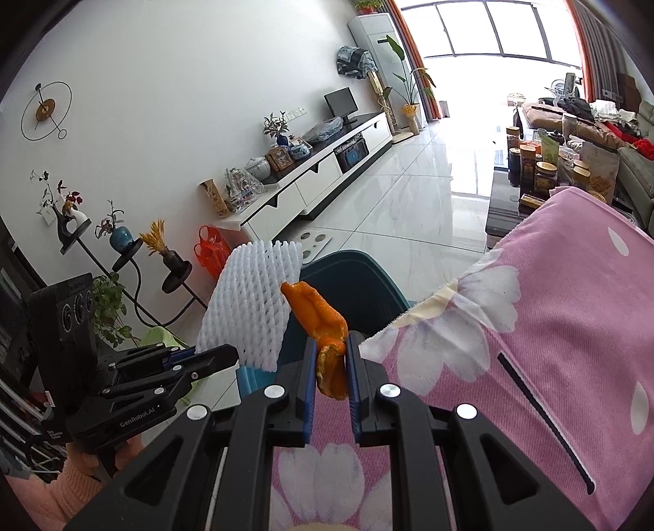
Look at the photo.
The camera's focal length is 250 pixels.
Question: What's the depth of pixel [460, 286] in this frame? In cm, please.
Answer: Depth: 17.1cm.

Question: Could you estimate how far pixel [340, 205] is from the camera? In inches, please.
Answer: Pixel [340, 205] sits about 72.3in away.

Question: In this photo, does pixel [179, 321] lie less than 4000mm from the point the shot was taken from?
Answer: yes

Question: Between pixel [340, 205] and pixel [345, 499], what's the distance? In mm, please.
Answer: ~1876mm

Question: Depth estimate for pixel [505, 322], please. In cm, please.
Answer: Roughly 13.3cm from the viewpoint.

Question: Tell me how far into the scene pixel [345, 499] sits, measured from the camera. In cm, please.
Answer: 10.3cm, roughly.

